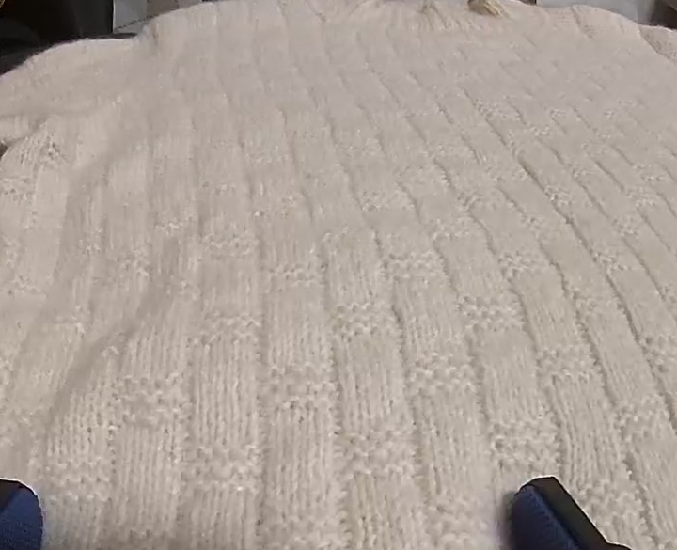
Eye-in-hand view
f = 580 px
Could you estimate how much farther the spot at pixel 418,39 is from the camera than the spot at pixel 224,146 in cm?
I'd say 10.1 centimeters.

Could you estimate how much farther the spot at pixel 590,117 is from the camera than the spot at pixel 626,450 in cm?
I'd say 13.4 centimeters.

In this picture, how far from the camera is the spot at pixel 480,415 in cm?
12.2 centimeters, roughly.

What's the camera-distance offset of the spot at pixel 652,201 beyond the spot at pixel 184,425 in cm?
The spot at pixel 652,201 sits 7.8 centimeters further back.

What distance separates the spot at pixel 418,39 from the spot at pixel 626,450 in cm?
Approximately 26.4 centimeters.

Compute the norm of the vector from the spot at pixel 590,117 to the spot at pixel 652,201. Use cm.
They're about 7.1 centimeters apart.

